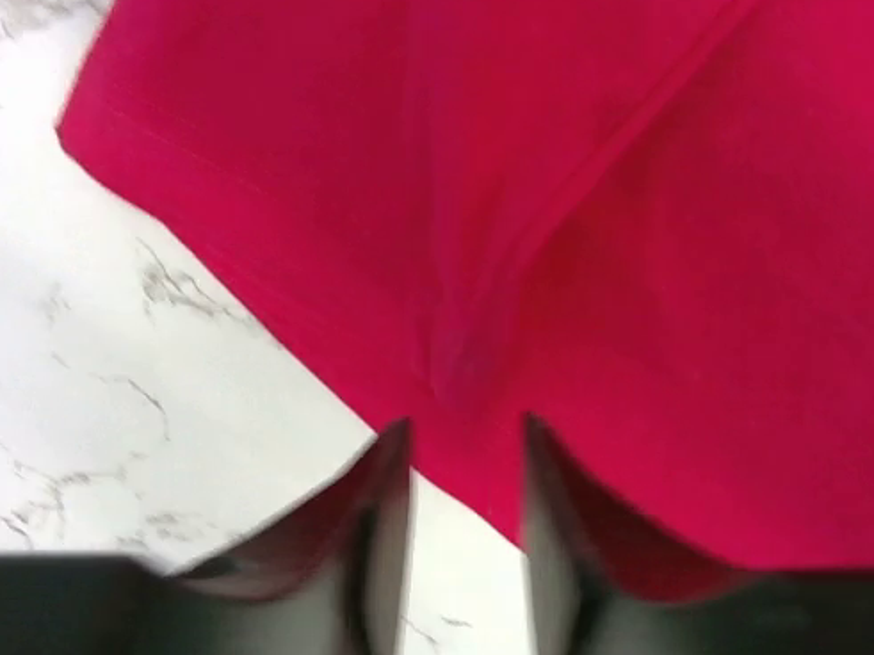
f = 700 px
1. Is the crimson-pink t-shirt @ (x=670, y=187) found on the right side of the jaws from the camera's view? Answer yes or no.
Yes.
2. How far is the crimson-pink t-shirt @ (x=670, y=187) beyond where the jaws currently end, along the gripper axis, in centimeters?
3.5
